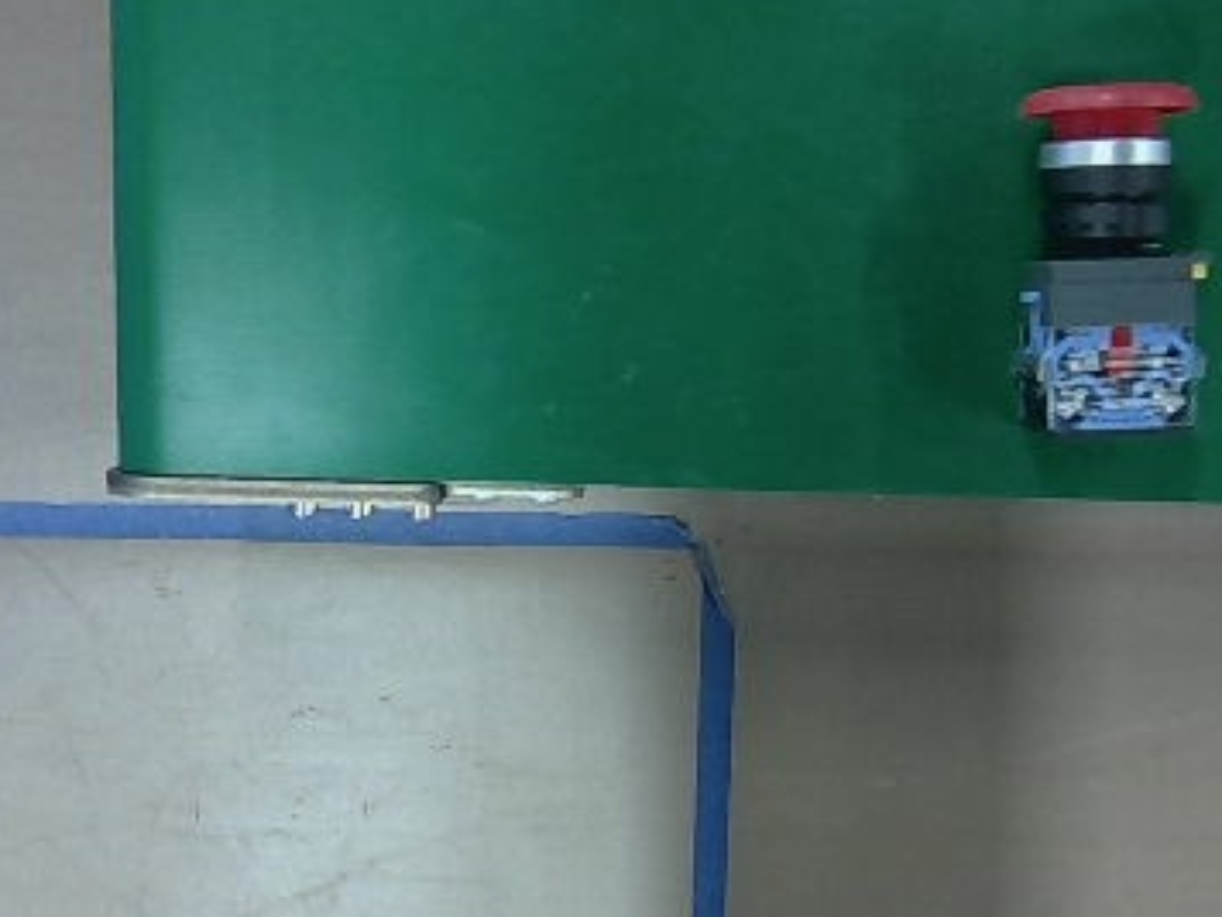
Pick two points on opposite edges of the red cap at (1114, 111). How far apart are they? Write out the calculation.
Physical size ≈ 3.9 cm
Edges: (1024, 111), (1189, 111)
Size in the image = 1189 - 1024 = 165 px
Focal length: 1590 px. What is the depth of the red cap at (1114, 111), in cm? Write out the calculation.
Distance = focal length * physical size / size in the image = 1590 * 3.9 / 165 = 37.6 cm
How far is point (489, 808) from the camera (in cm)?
46.7
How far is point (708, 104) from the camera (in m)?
0.376
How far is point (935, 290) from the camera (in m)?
0.382
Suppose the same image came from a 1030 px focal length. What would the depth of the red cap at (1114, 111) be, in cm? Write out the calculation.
Distance = focal length * physical size / size in the image = 1030 * 3.9 / 165 = 24.3 cm
